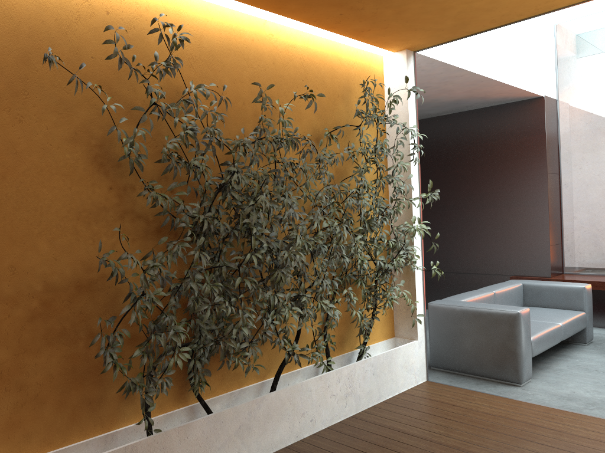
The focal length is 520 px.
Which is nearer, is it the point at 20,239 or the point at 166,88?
the point at 20,239

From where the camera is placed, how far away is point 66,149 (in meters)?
2.79

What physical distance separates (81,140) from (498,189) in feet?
19.7

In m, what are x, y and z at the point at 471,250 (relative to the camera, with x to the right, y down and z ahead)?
(2.49, 0.35, 7.70)

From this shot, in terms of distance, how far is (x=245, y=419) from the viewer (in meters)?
3.29

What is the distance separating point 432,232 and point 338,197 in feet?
13.8

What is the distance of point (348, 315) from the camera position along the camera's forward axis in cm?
440

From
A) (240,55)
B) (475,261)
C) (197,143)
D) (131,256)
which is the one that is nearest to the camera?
(131,256)

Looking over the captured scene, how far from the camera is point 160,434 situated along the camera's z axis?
9.43 ft

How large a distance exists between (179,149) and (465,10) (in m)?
2.34

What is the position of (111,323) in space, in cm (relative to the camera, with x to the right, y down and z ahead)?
(-91, 46, 250)

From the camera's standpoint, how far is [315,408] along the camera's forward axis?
3.74 m

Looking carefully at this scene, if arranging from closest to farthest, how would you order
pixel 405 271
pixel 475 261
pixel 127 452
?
pixel 127 452 < pixel 405 271 < pixel 475 261

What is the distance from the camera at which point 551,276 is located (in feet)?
22.9

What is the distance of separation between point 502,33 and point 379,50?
2084 mm

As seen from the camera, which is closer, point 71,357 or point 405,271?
point 71,357

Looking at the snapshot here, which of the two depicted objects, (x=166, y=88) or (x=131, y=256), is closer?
(x=131, y=256)

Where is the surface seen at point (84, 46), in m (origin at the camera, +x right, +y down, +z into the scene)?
(-1.19, -0.99, 2.87)

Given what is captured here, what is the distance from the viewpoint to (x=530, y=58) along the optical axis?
6616 millimetres

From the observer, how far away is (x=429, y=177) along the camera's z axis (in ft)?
26.7

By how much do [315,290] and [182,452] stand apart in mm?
1338

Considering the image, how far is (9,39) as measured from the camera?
2.60 metres

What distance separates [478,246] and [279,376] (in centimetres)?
488
